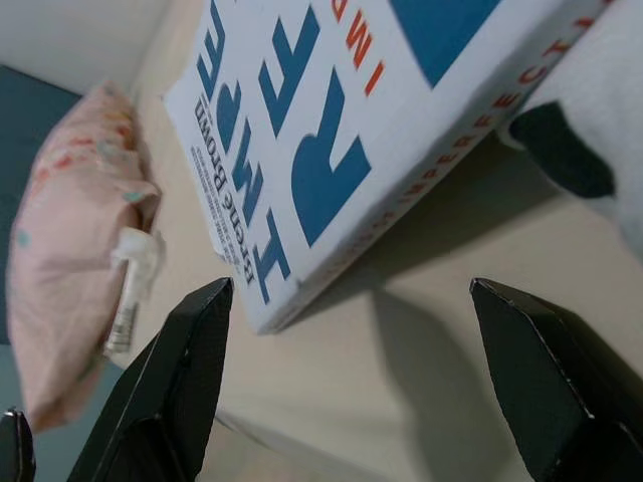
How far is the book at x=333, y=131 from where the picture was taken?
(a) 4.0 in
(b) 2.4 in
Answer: a
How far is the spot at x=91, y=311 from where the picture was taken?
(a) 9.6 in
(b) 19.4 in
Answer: b
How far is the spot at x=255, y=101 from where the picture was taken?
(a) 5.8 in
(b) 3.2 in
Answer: a
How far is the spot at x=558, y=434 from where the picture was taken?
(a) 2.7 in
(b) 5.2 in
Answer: a
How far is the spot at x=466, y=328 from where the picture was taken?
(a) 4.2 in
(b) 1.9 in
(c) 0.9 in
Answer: a
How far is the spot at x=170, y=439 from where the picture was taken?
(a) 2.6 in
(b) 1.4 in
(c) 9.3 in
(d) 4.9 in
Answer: a
